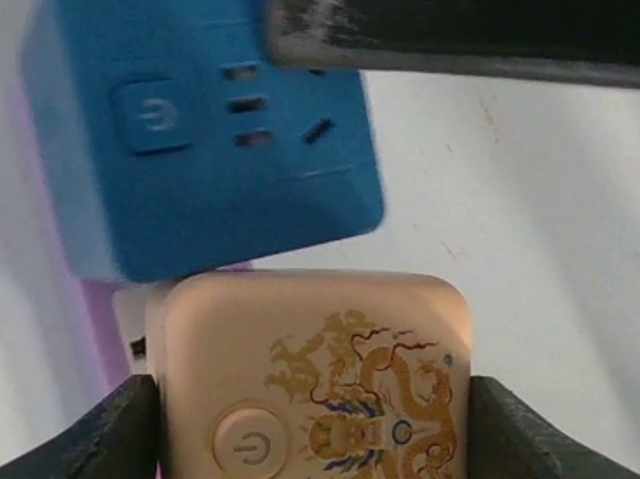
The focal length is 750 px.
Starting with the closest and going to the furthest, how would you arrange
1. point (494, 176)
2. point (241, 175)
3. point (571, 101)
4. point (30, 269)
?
point (241, 175) → point (30, 269) → point (494, 176) → point (571, 101)

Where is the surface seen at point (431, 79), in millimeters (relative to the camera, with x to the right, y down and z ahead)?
(41, -58, 282)

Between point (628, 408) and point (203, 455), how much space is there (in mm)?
264

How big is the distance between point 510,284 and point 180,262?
18.7 centimetres

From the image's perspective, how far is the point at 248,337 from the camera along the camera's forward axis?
126mm

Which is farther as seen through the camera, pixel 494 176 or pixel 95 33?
pixel 494 176

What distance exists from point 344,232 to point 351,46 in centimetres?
3.7

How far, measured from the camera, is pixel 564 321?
312 millimetres

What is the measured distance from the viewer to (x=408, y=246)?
0.275 m

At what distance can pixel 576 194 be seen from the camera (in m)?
0.317

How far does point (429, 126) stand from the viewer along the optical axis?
0.281 metres

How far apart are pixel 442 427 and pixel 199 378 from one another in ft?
0.147

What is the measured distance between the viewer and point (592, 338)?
320 millimetres

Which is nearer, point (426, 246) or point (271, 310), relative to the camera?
point (271, 310)

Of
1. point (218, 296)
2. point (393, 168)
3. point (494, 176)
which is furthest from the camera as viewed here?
point (494, 176)

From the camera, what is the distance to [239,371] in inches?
4.95

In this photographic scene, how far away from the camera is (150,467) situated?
0.424 ft

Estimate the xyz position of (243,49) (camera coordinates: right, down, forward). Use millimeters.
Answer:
(-15, -36, 147)

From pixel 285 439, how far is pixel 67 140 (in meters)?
0.073

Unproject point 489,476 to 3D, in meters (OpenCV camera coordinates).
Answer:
(0.028, 0.040, 0.122)

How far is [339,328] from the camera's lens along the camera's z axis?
0.428 ft

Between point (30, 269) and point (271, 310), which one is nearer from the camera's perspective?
point (271, 310)

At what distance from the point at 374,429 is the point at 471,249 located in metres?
0.168
